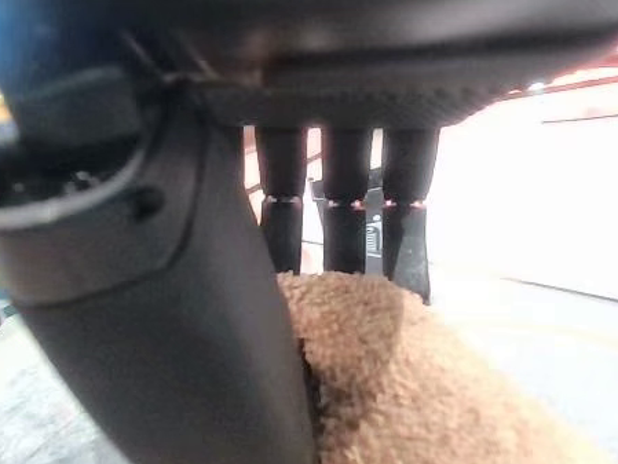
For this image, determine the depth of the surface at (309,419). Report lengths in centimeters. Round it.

Estimated at 8cm.

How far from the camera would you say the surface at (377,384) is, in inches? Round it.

Estimated at 3in.

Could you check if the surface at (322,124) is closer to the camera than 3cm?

No.

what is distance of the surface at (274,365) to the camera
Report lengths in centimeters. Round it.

7cm.

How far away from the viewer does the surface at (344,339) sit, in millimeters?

The depth is 79mm.

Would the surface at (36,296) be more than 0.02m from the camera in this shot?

Yes.

